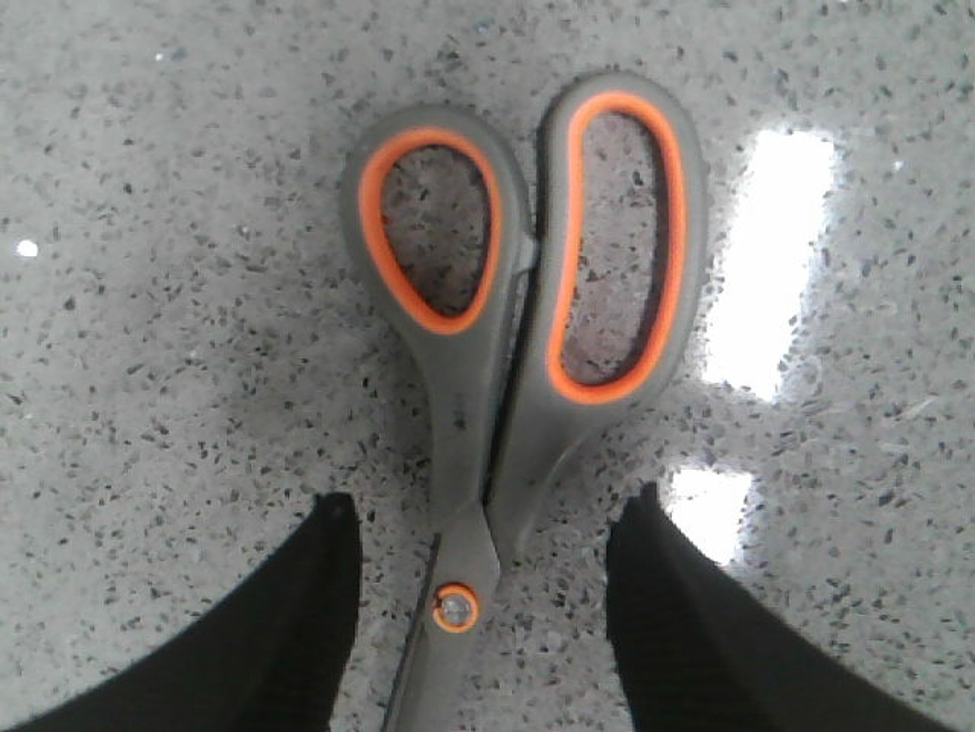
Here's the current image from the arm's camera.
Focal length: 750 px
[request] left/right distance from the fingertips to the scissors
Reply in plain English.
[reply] Relative to the jaws, the side-to-side position of the scissors is 0.5 cm to the right.
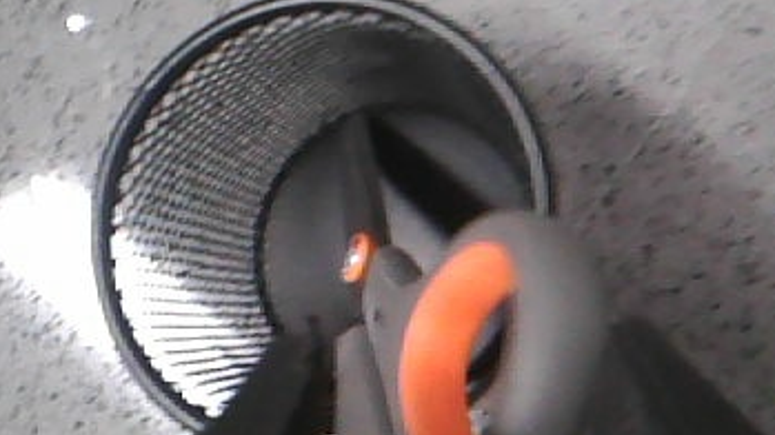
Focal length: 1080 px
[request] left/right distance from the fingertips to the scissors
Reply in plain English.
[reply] Relative to the jaws, the side-to-side position of the scissors is 0.4 cm to the right.
